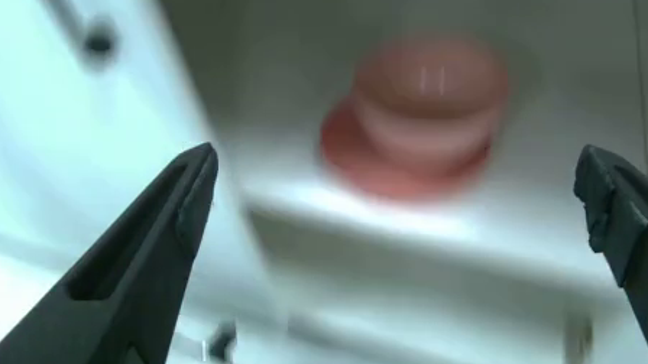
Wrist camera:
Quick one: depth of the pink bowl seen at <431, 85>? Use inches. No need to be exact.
17 in
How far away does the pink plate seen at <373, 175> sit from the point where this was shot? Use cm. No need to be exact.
41 cm
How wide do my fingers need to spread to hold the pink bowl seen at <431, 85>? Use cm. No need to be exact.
12 cm
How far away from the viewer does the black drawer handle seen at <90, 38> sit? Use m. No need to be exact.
0.29 m
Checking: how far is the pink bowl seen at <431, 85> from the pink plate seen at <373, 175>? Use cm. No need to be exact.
10 cm
